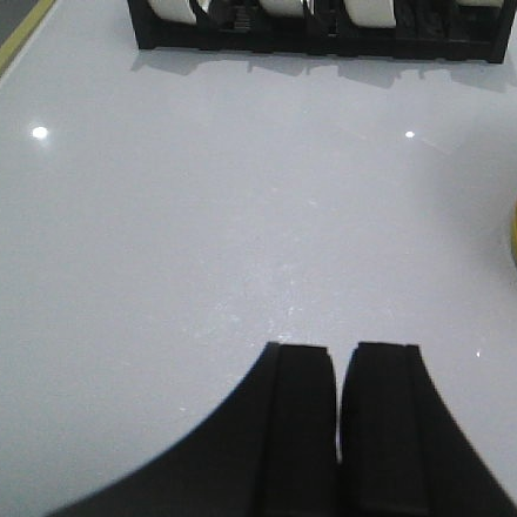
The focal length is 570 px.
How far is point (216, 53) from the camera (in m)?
0.638
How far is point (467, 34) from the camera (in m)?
0.624
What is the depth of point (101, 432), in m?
0.342
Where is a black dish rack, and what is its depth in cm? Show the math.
Position in the image: (435, 28)
Opposite edges: (135, 31), (510, 31)
Size in pixels = 510 - 135 = 375 px
Real size ~ 40.0 cm
Distance = focal length * real size / size in pixels = 570 * 40.0 / 375 = 60.8 cm
